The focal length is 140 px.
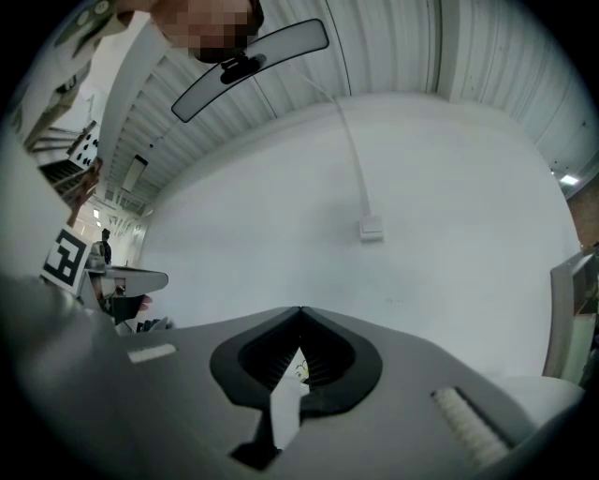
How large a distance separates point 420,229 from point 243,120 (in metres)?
1.65

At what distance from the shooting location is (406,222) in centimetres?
46.8

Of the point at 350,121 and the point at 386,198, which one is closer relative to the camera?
the point at 386,198

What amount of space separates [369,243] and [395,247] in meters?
0.10

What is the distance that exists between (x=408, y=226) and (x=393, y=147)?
0.44m

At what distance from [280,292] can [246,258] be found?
0.25 meters

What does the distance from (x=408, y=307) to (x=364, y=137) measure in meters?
0.84

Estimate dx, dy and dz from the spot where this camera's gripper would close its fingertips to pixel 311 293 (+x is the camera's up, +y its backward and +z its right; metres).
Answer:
(-0.169, -0.412, 0.047)

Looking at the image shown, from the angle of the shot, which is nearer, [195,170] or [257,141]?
[257,141]

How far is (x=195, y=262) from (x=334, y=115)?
1411 mm

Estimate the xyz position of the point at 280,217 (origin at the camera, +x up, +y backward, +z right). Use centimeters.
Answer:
(9.3, -68.3, -10.1)

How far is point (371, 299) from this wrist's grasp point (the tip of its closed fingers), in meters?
0.45

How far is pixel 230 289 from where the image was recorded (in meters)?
0.65

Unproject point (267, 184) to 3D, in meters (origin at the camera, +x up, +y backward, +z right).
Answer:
(0.306, -0.794, -0.199)

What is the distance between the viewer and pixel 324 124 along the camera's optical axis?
811 mm

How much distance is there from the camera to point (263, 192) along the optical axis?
78.2 cm

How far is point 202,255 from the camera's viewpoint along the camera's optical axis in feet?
2.67

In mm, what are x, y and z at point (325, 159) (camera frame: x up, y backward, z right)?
(410, -701, 131)

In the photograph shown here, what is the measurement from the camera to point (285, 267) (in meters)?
0.59

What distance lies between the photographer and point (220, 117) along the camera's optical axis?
3.410ft

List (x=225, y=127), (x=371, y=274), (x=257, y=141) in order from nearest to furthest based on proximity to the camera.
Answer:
(x=371, y=274) → (x=257, y=141) → (x=225, y=127)

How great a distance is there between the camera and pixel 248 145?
3.469 feet

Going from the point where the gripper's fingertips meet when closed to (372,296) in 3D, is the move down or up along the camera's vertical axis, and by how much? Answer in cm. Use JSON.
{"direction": "down", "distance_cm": 15.8}

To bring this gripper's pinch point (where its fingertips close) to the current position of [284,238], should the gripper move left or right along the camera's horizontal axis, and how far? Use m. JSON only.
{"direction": "left", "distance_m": 0.069}

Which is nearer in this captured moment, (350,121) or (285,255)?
(285,255)

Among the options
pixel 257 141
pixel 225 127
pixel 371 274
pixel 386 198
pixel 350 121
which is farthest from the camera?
pixel 225 127

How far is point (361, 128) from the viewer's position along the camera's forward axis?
2.247ft
